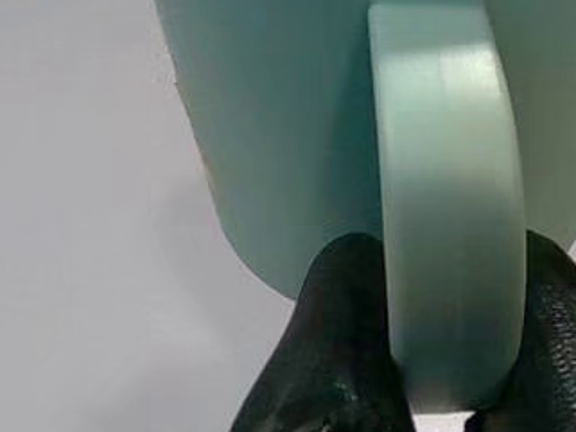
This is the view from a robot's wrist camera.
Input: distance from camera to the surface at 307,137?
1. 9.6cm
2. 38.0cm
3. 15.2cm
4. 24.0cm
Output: 1.
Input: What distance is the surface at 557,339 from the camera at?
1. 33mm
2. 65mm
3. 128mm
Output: 2.
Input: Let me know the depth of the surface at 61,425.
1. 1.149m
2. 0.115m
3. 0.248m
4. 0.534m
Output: 3.
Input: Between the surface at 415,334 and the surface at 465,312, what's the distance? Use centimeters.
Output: 0.5cm
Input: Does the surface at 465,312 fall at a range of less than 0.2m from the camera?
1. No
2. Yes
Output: 2.
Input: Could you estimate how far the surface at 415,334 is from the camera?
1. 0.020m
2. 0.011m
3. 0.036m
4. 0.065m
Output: 4.
